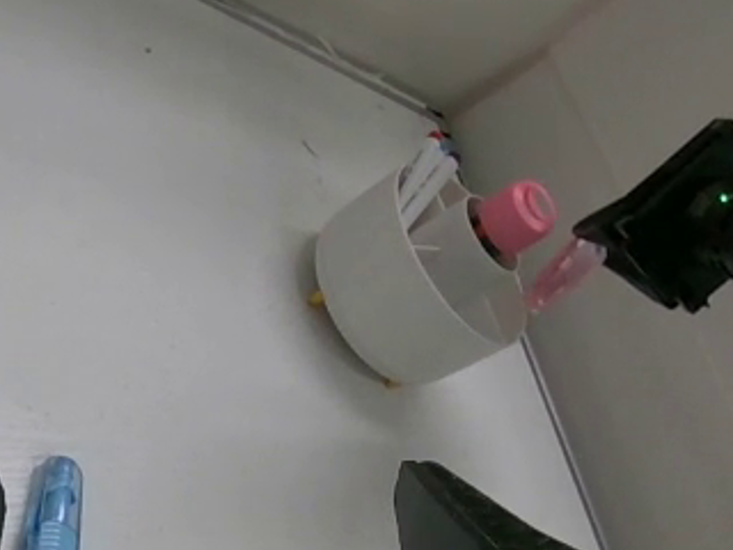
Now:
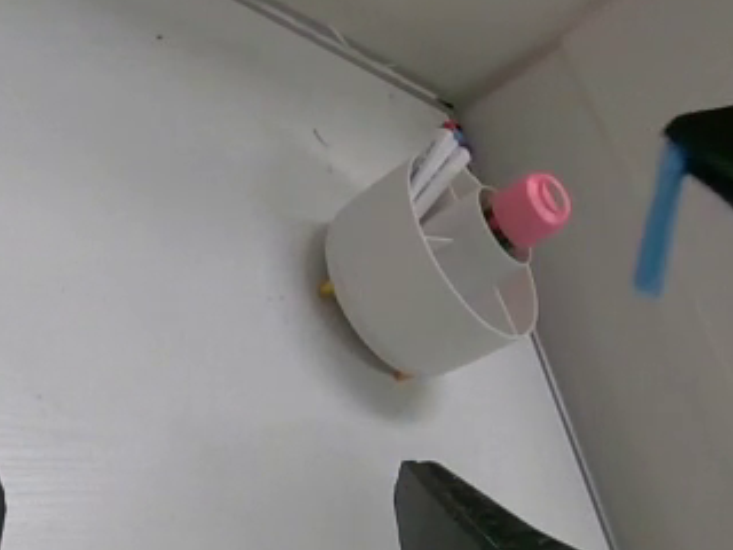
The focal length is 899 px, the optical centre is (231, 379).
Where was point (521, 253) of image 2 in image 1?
[508, 260]
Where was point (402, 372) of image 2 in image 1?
[392, 380]
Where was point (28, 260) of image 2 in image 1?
[18, 273]
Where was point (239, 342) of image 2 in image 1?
[229, 352]
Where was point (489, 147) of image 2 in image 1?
[477, 156]
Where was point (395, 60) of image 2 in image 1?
[383, 71]
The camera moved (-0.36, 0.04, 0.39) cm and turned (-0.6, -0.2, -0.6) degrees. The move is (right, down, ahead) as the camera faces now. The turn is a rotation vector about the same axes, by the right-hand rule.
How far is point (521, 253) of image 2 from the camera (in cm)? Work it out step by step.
In image 1: (508, 260)
Lens distortion: small
With the camera's turn undone = (508, 260) rotated by (0.6, 0.2, 0.6) degrees = (513, 253)
Parallax in x = 513 − 521 = -8 px, too small to triangulate
Estimated depth ≈ 61.0 cm
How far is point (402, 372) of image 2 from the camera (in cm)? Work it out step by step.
In image 1: (392, 380)
Lens distortion: small
With the camera's turn undone = (392, 380) rotated by (0.6, 0.2, 0.6) degrees = (395, 372)
Parallax in x = 395 − 402 = -7 px, too small to triangulate
Estimated depth ≈ 66.3 cm
